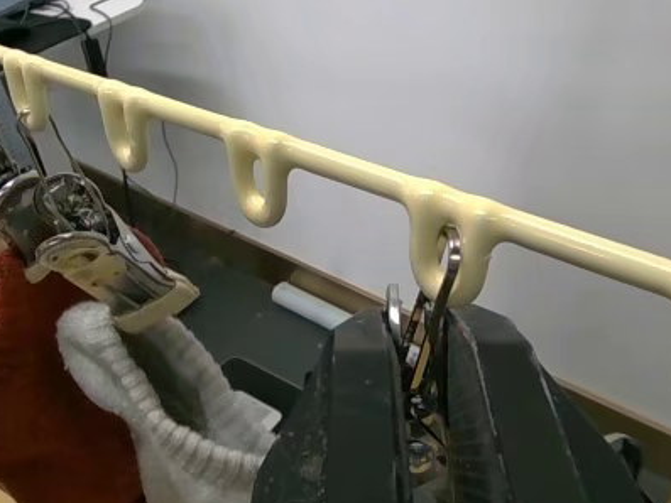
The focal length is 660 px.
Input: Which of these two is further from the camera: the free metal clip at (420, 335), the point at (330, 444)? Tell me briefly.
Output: The free metal clip at (420, 335).
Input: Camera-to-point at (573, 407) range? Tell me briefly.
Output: About 7.2 centimeters from the camera.
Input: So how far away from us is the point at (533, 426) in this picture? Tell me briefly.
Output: Somewhere near 6.8 centimeters.
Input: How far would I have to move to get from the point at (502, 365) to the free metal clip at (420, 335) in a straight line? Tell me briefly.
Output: Around 2.5 centimeters.
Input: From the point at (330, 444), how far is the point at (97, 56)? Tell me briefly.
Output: Approximately 104.3 centimeters.
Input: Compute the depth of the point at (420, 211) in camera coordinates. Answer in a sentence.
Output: That's 11.4 centimeters.
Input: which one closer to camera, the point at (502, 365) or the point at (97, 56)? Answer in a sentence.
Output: The point at (502, 365) is closer.
